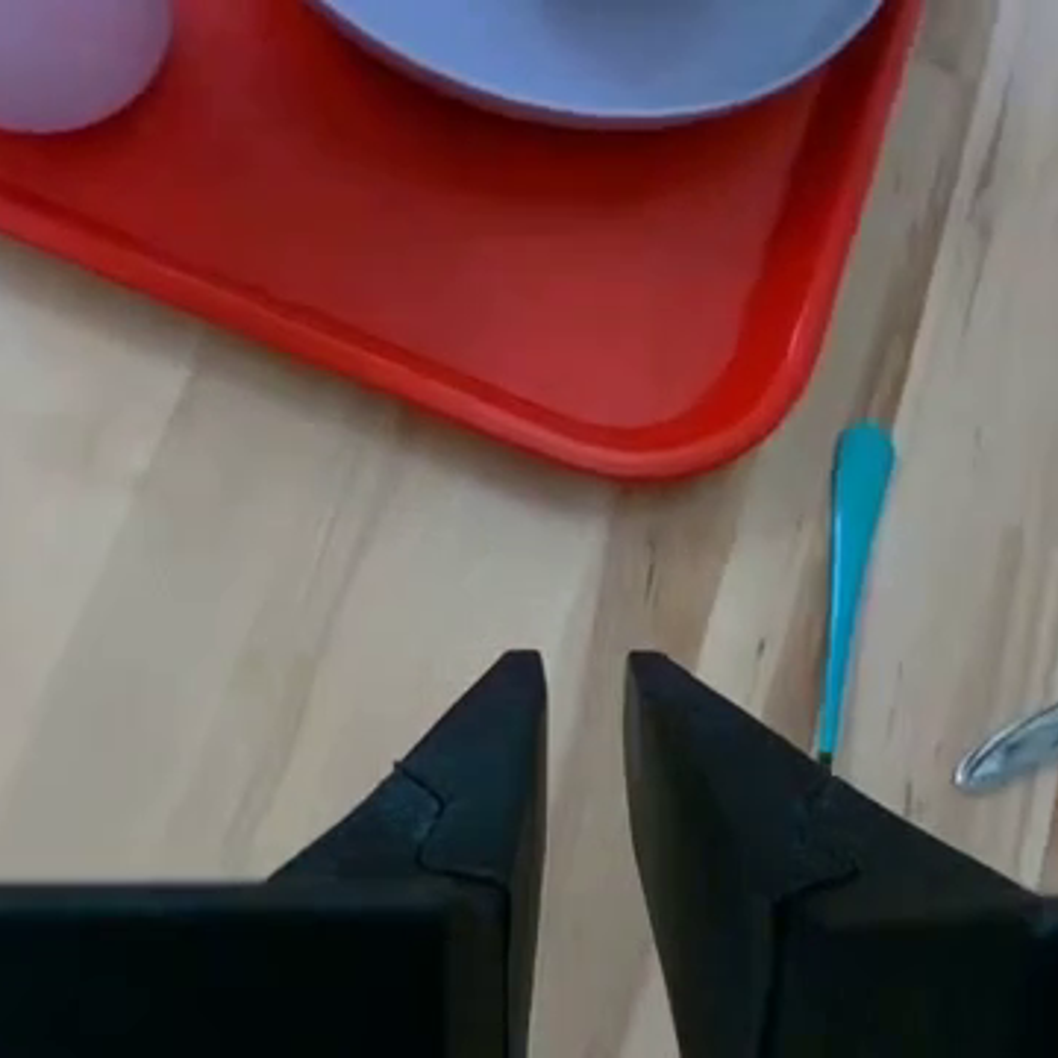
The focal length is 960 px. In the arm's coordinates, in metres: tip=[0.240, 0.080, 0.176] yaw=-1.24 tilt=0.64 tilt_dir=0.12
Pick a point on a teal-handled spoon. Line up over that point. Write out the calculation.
Teal-handled spoon: pixel (865, 451)
Spot straight below the gripper: (452, 765)
Gap right in the image ≈ 0.138 m
Gap up in the image ≈ 0.104 m
Image right, in the arm's axes = (cos(yaw), sin(yaw)) = (cos(-1.24), sin(-1.24)) = (0.325, -0.946)
Image up, in the arm's axes = (-sin(yaw), cos(yaw)) = (0.946, 0.325)
Move = gap right × image right + gap up × image up = 0.138 × (0.325, -0.946) + 0.104 × (0.946, 0.325) = (0.143, -0.097) m
New position = tip + move = (0.240, 0.080) + (0.143, -0.097) = (0.383, -0.017) m
Distance to move = √(0.143² + (-0.097)²) = 0.173 m
Already lined up (within 0.02 m)? 0.173 ≥ 0.02, so no
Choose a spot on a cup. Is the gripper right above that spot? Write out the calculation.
Cup: pixel (27, 63)
Spot straight below the gripper: (452, 765)
Gap right in the image ≈ -0.121 m
Gap up in the image ≈ 0.178 m
Image right, in the arm's axes = (cos(yaw), sin(yaw)) = (cos(-1.24), sin(-1.24)) = (0.325, -0.946)
Image up, in the arm's axes = (-sin(yaw), cos(yaw)) = (0.946, 0.325)
Move = gap right × image right + gap up × image up = -0.121 × (0.325, -0.946) + 0.178 × (0.946, 0.325) = (0.129, 0.172) m
New position = tip + move = (0.240, 0.080) + (0.129, 0.172) = (0.369, 0.252) m
Distance to move = √(0.129² + 0.172²) = 0.215 m
Lined up (within 0.02 m)? 0.215 ≥ 0.02, so no
